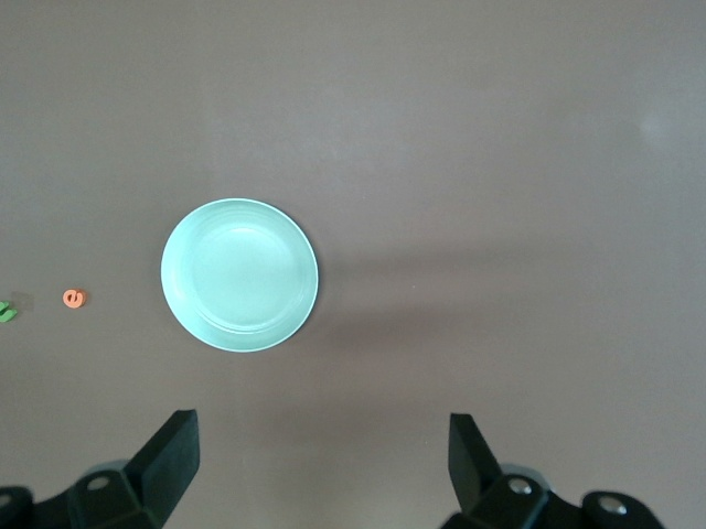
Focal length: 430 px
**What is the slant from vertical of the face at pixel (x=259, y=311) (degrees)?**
Approximately 88 deg.

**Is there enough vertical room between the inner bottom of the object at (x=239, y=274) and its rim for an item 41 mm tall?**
No.

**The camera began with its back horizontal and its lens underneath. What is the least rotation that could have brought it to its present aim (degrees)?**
Approximately 9 deg.

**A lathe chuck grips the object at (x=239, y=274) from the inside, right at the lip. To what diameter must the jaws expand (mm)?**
Approximately 186 mm.

